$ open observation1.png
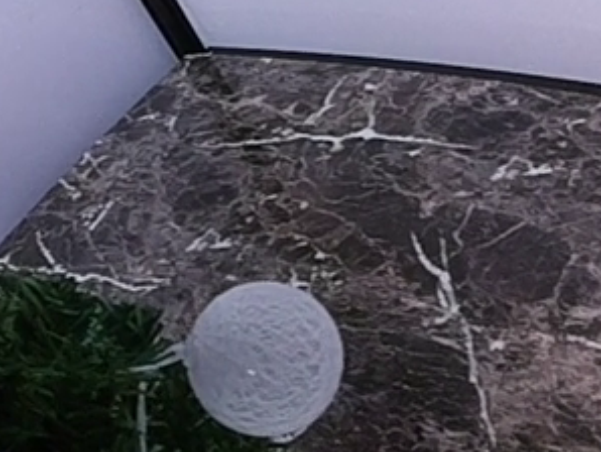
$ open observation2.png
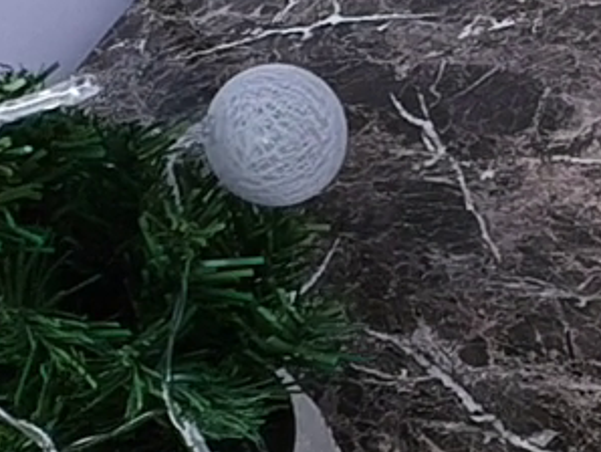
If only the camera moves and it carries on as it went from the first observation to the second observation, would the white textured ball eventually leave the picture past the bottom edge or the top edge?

the top edge

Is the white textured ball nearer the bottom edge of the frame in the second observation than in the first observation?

no

